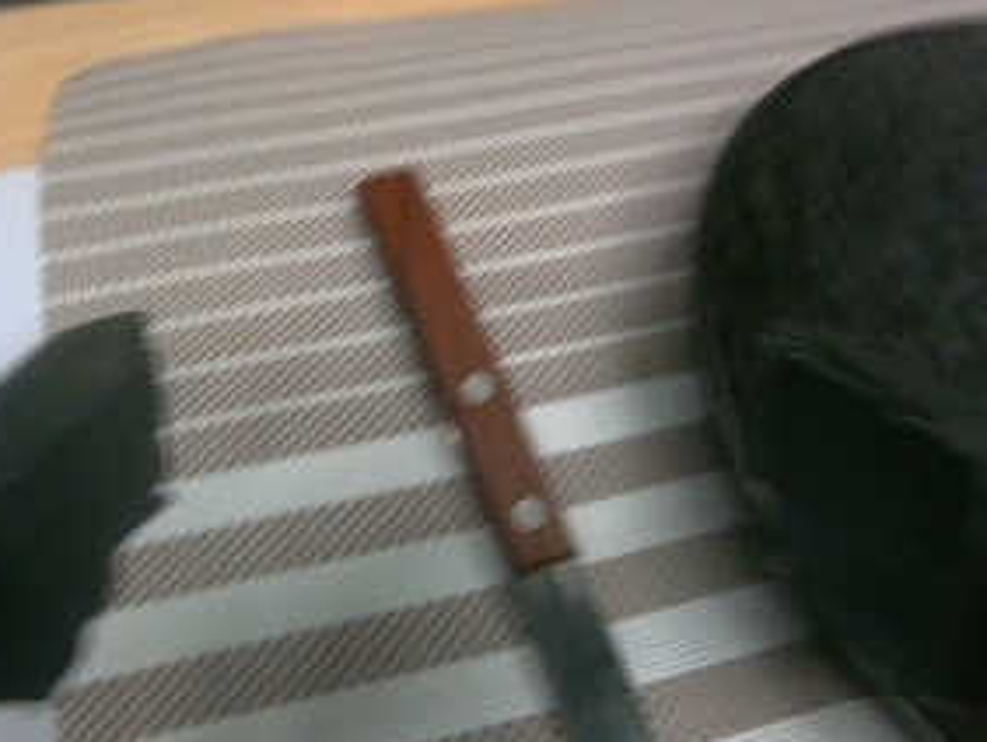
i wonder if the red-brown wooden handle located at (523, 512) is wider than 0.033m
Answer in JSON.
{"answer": false}
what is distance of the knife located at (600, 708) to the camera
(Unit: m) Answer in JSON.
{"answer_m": 0.131}
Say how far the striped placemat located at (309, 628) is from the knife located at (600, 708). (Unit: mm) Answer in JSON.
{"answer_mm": 53}
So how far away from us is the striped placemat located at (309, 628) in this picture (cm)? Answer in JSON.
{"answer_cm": 14.0}
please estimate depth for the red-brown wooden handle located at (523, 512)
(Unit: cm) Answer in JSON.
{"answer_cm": 14.1}
